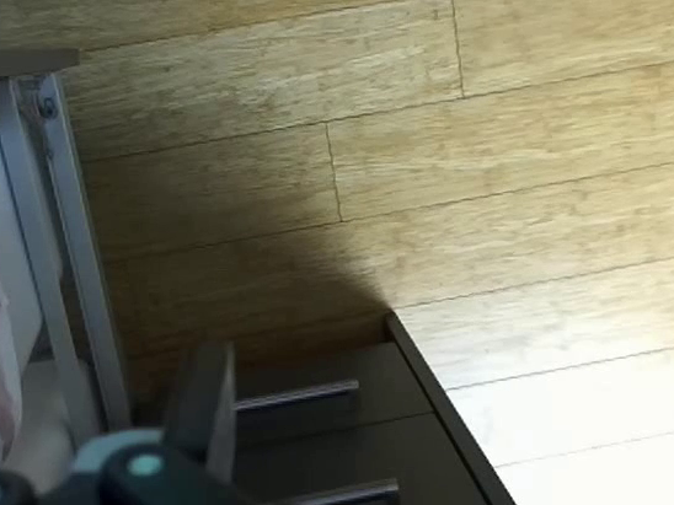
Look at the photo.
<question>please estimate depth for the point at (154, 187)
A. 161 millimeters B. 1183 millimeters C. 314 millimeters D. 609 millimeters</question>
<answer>B.</answer>
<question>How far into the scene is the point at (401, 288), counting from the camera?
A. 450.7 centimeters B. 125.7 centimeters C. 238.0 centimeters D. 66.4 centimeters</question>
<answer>B.</answer>
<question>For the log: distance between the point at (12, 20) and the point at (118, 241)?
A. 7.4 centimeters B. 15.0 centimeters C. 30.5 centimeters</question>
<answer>C.</answer>
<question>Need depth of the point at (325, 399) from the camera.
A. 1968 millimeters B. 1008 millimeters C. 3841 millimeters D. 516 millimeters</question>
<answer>B.</answer>
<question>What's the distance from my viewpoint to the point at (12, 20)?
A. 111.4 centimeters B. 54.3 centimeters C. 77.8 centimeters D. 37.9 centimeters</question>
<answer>A.</answer>
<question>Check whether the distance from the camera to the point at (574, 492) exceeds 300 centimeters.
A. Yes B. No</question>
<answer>B.</answer>
